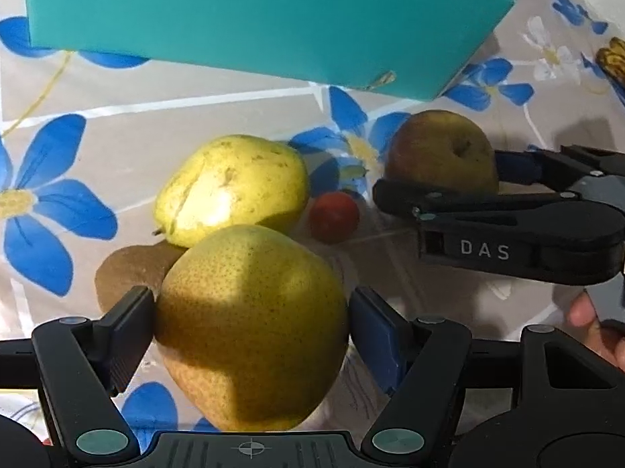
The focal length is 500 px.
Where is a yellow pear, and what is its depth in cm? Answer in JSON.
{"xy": [249, 318], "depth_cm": 11.8}
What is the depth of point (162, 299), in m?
0.132
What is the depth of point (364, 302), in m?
0.121
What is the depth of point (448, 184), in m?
0.238
